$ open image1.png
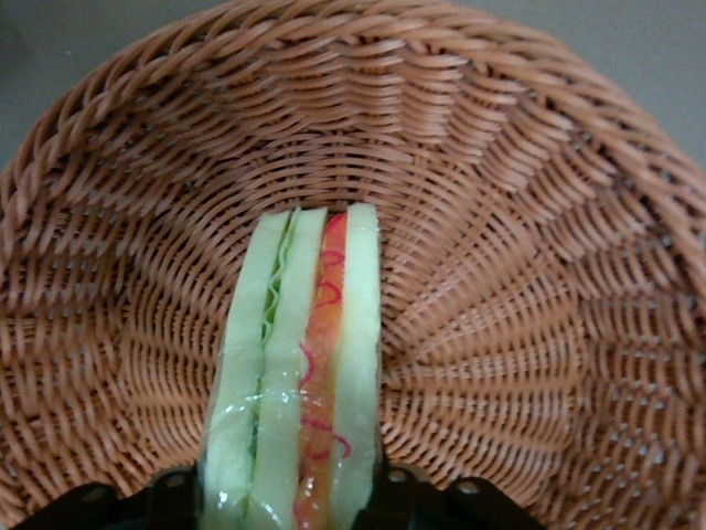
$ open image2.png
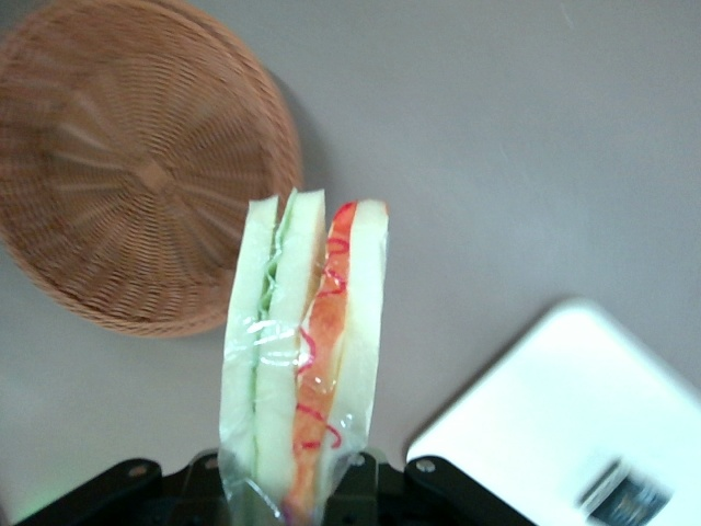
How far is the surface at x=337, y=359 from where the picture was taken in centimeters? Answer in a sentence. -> The z-distance from the camera to the surface at x=337, y=359 is 11.2 cm.
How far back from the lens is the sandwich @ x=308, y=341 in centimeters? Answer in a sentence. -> In this image, the depth of the sandwich @ x=308, y=341 is roughly 11.2 cm.
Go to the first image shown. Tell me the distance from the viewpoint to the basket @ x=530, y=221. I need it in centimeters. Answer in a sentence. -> The camera depth at the basket @ x=530, y=221 is 17.7 cm.
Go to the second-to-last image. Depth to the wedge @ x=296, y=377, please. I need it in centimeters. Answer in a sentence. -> The range from the camera to the wedge @ x=296, y=377 is 12.5 cm.
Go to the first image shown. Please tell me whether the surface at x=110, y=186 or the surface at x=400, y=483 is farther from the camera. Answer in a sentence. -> Out of the surface at x=110, y=186 and the surface at x=400, y=483, the one further from the camera is the surface at x=110, y=186.
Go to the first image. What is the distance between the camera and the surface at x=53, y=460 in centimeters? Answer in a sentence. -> The z-distance from the camera to the surface at x=53, y=460 is 18.9 cm.
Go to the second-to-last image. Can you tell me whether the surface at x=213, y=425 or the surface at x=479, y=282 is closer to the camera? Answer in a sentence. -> Between the surface at x=213, y=425 and the surface at x=479, y=282, the one closer to the camera is the surface at x=213, y=425.
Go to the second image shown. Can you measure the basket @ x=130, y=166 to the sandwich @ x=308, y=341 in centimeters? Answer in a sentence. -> In the real scene, the basket @ x=130, y=166 and the sandwich @ x=308, y=341 are separated by 37.4 cm, point to point.
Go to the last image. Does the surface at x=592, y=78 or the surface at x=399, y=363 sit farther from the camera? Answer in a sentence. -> Between the surface at x=592, y=78 and the surface at x=399, y=363, the greater distance from the camera belongs to the surface at x=399, y=363.
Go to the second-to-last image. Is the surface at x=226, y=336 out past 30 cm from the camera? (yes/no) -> No.
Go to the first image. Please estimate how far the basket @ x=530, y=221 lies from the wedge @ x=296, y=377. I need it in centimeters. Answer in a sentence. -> The Euclidean distance from the basket @ x=530, y=221 to the wedge @ x=296, y=377 measures 11.6 cm.
